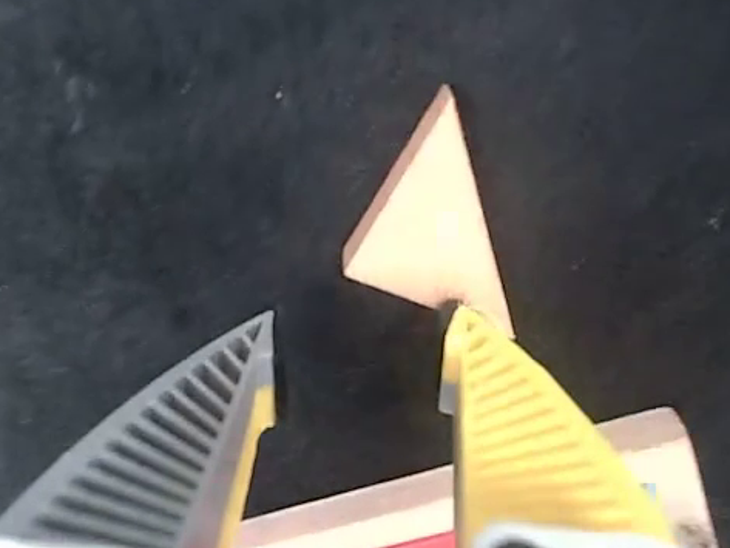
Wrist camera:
the pale wooden triangle at 429,221 depth (cm) = 12.0
point 199,416 camera distance (cm) = 10.0
more distant: point 272,524 or point 147,494 = point 272,524
point 588,193 distance from lens (cm) = 11.9
point 463,47 to the pale wooden triangle at 429,221 straight line (cm) = 3.0
range point 636,31 to point 147,494 (cm) = 9.4
